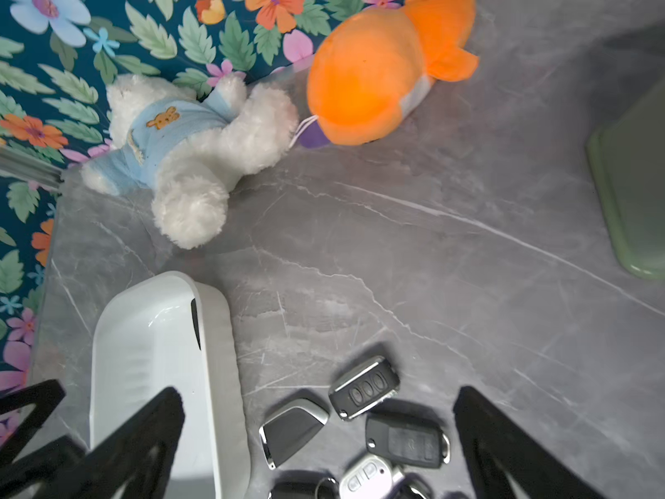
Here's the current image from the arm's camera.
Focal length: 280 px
Q1. How far should you strafe to line up with the car key seen at (368, 383)? Reply in plain English.
A1. That's 56 millimeters right.

Q2. how much the gripper must go left-right, up-down and front-back for touching the white plush bear seen at (188, 146)? Reply in plain English.
A2. I'd say 139 millimeters left, 38 millimeters up and 271 millimeters forward.

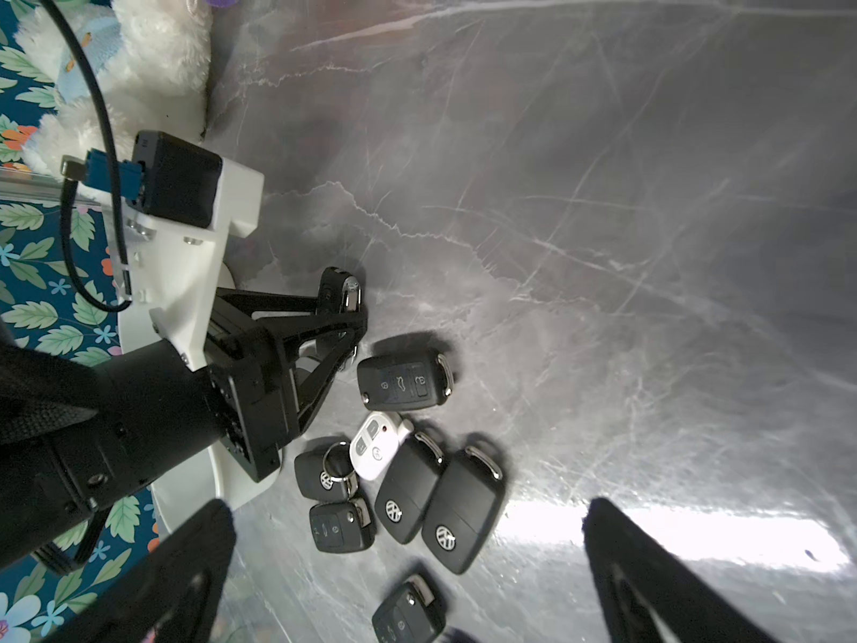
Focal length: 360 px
Q3. How far should you strafe to line up with the black key fob seen at (462, 512)? Reply in plain English.
A3. That's 36 millimeters right.

Q4. how much the gripper must go left-right, up-down and front-back for touching the white plush bear seen at (144, 41)? Reply in plain English.
A4. I'd say 185 millimeters left, 137 millimeters up and 253 millimeters forward.

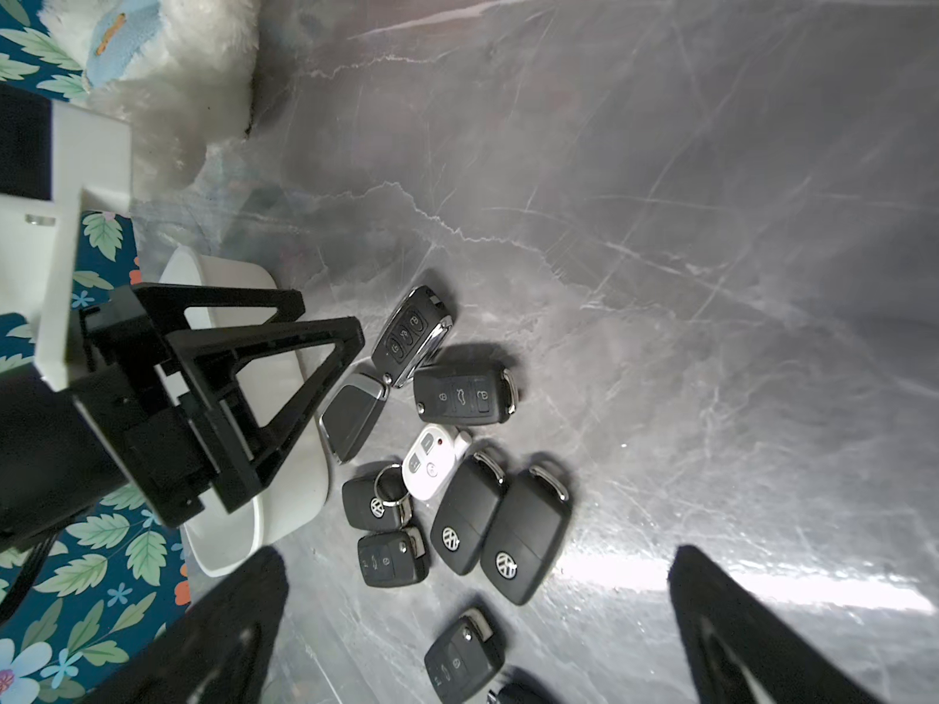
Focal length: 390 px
Q5. How far should you strafe to line up with the white plush bear seen at (164, 54)? Reply in plain English.
A5. That's 229 millimeters left.

